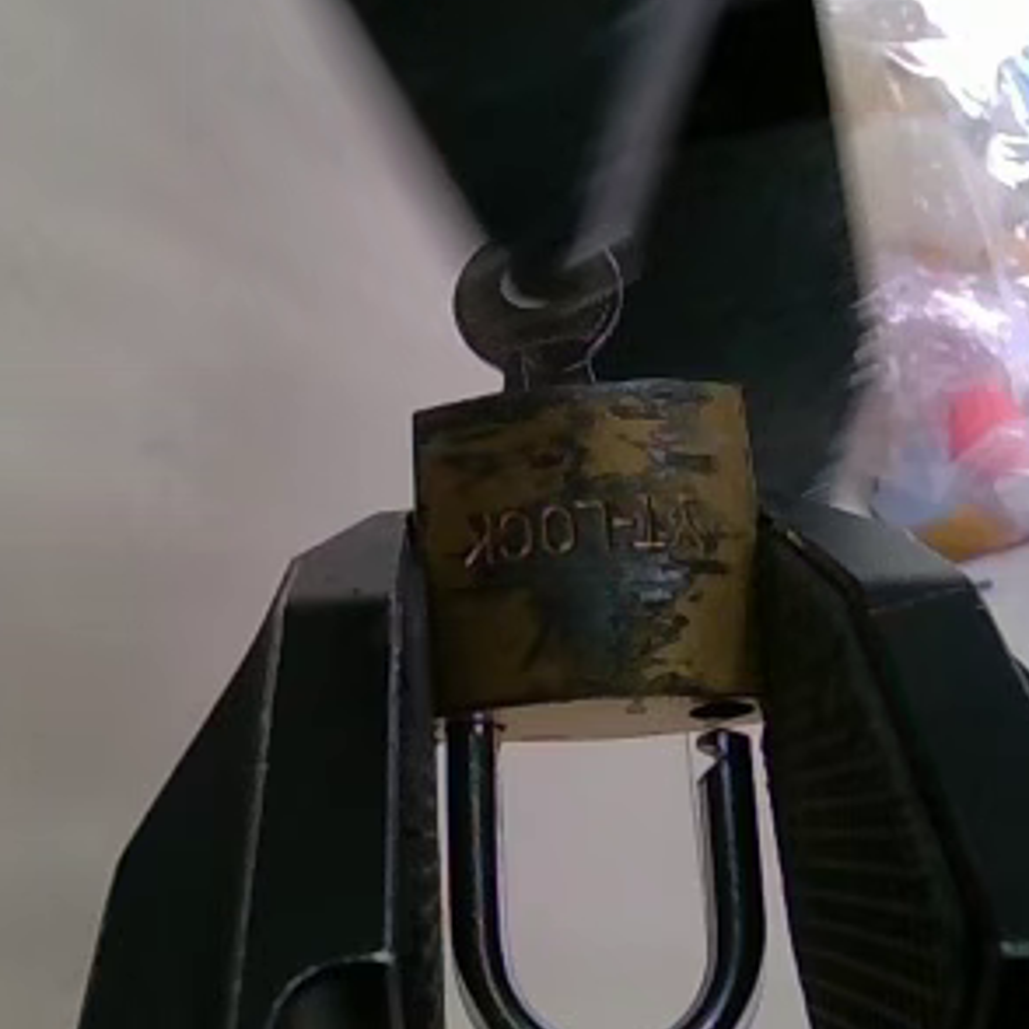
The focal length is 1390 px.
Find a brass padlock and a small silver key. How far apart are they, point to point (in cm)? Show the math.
Brass padlock: pixel (579, 551), depth ≈ 9.0 cm
Small silver key: pixel (544, 316), depth ≈ 10.2 cm
Offset across the image ≈ 1.7 cm
Depth offset = 10.2 - 9.0 = 1.2 cm
Total distance = √(offset across the image² + depth offset²) = √(1.7² + 1.2²) = 2.1 cm
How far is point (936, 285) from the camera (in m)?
0.436
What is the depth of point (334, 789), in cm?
6.8
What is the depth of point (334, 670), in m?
0.077
